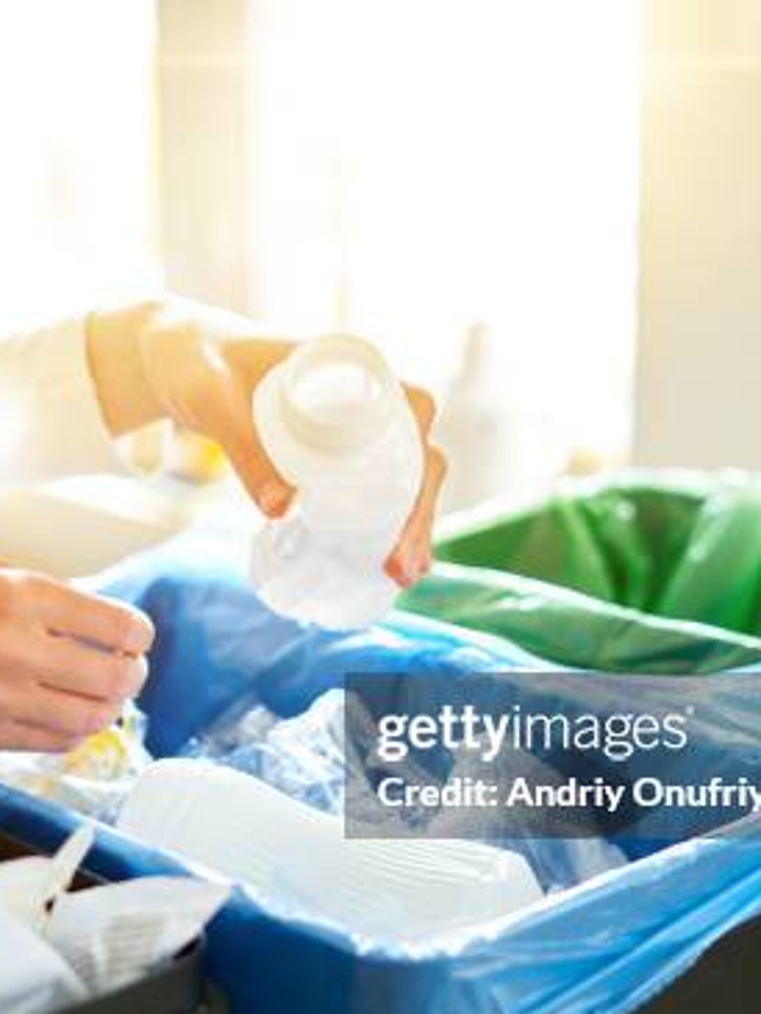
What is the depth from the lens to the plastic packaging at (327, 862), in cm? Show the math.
Edge pixels: (124, 798), (514, 913)
Physical span across the view ≈ 14.9 cm
Span in pixels = √((514 − 124)² + (913 − 798)²) = 407 px
Focal length ≈ 1970 px
Depth = focal length × physical span / span in pixels = 1970 × 14.9 / 407 = 72.1 cm
